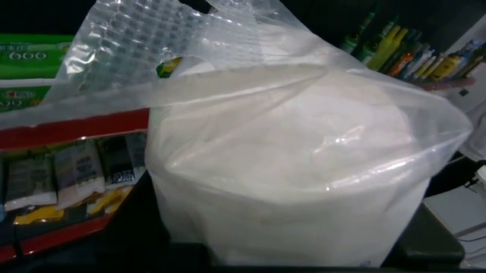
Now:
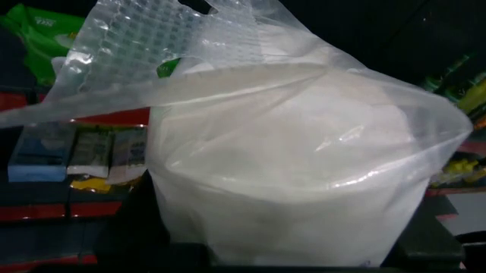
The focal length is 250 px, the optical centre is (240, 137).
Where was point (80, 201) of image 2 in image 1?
[30, 236]
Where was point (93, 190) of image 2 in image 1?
[43, 221]
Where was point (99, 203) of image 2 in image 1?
[55, 231]
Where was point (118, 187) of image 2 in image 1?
[73, 209]
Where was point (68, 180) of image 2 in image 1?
[10, 218]
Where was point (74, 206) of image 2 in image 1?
[24, 243]
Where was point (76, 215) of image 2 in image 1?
[30, 252]
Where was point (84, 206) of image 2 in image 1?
[38, 240]
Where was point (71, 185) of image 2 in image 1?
[14, 222]
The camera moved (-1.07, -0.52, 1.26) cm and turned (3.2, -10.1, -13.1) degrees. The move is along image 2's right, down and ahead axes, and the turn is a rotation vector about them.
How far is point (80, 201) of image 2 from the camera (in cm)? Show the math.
Same point in image 1: (30, 236)
Lens distortion: small
With the camera's turn undone = (30, 236) rotated by (-3.2, 10.1, 13.1) degrees = (77, 198)
Shift in x = 77 − 80 = -3 px, too small to triangulate
Depth ≈ 66.4 cm
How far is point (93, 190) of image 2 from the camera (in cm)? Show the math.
Same point in image 1: (43, 221)
Lens distortion: small
With the camera's turn undone = (43, 221) rotated by (-3.2, 10.1, 13.1) degrees = (91, 188)
Shift in x = 91 − 93 = -2 px, too small to triangulate
Depth ≈ 68.3 cm
